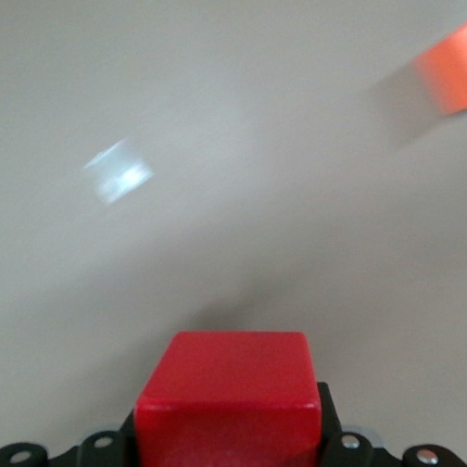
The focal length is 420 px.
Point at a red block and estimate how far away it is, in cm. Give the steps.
Pixel: (228, 407)
Opposite edges: (135, 416), (319, 416)
Size in pixels = 319 - 135 = 184 px
Real size ~ 5.0 cm
Depth = focal length * real size / size in pixels = 420 * 5.0 / 184 = 11.4 cm
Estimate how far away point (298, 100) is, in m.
0.295
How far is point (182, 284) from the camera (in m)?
0.291
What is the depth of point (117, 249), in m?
0.281
